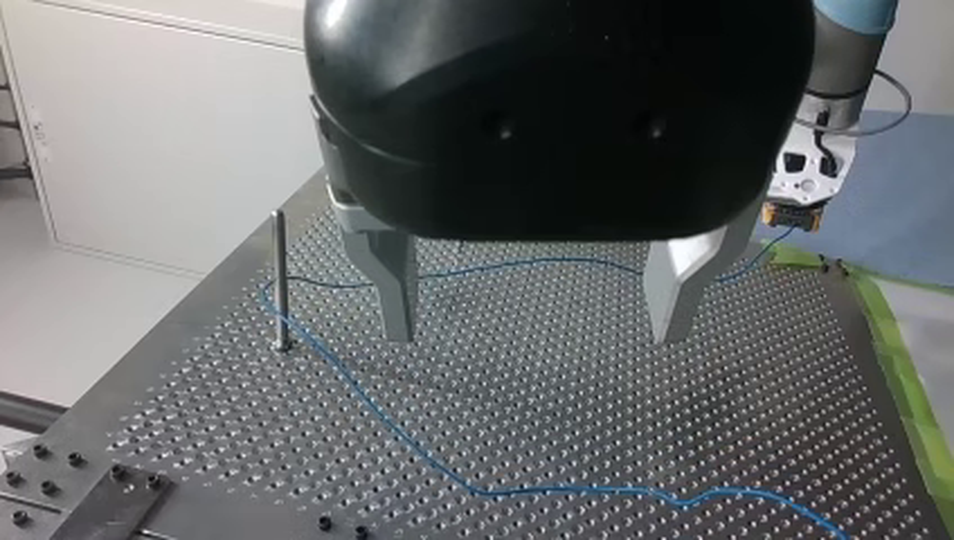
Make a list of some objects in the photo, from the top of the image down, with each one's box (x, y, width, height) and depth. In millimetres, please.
white cabinet: [0, 0, 322, 272], 1696 mm
silver metal rod: [272, 209, 18, 142], 701 mm
green tape: [772, 245, 49, 23], 1030 mm
green tape: [850, 268, 104, 268], 742 mm
silver metal rod: [0, 392, 68, 42], 627 mm

